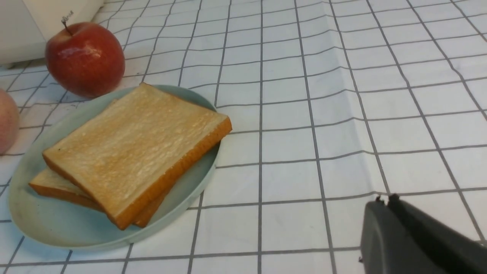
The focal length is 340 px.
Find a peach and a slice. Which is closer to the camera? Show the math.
Peach: pixel (9, 111), depth ≈ 34.0 cm
Slice: pixel (126, 155), depth ≈ 26.8 cm
Comparison: 26.8 < 34.0
Closer: slice
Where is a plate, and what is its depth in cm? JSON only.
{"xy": [65, 225], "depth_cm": 27.1}
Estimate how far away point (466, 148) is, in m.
0.268
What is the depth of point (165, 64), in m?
0.426
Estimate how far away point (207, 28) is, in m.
0.477
